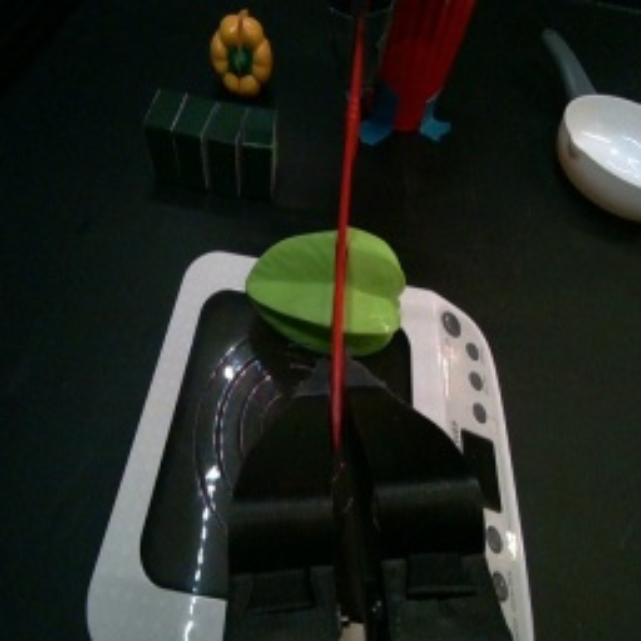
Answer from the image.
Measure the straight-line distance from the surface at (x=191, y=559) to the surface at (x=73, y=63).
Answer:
about 412 mm
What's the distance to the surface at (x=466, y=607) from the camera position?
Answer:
about 66 mm
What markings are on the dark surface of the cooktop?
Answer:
It has thin, light curved rings, one inside another.
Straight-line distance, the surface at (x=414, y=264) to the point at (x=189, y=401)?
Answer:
about 187 mm
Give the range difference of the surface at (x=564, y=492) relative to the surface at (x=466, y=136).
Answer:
about -165 mm
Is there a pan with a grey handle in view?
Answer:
Yes
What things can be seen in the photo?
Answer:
Cooktop, green star fruit, yellow pepper, dark green blocks, white pan, red object with blue feet, thin red stick, black gripper
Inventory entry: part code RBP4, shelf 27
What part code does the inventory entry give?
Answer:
RBP4
